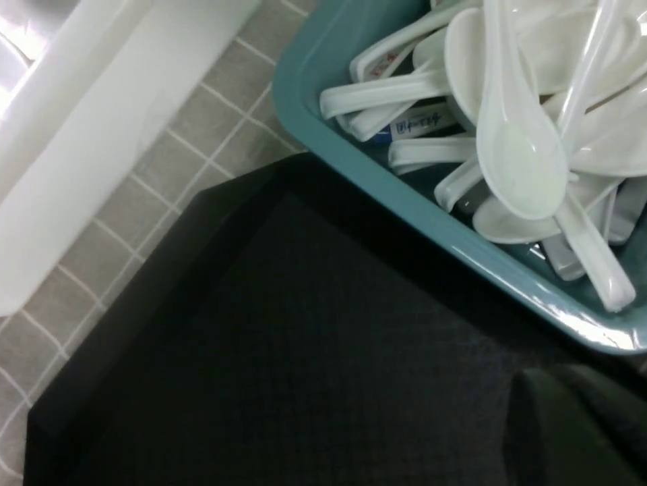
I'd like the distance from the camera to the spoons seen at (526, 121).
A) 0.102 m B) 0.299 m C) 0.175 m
B)
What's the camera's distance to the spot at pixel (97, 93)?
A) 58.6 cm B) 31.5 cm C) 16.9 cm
B)
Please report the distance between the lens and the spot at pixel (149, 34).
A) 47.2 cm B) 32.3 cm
B)
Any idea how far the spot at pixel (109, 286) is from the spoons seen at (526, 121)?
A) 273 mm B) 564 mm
A)
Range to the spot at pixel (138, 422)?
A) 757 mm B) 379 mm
B)
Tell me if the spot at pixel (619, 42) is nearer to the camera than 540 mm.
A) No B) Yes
B)
